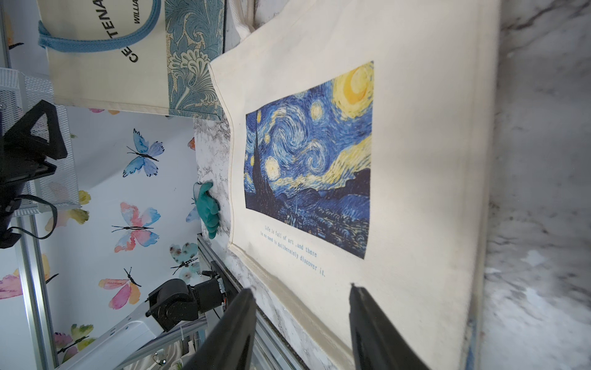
Swiping the strap at (66, 45) away from the gripper: right or left, from the camera's view?
a. right
b. left
b.
Left or right: which direction should I push the strap at (66, 45) to close its gap with the photo's centre line?
a. left
b. right
b.
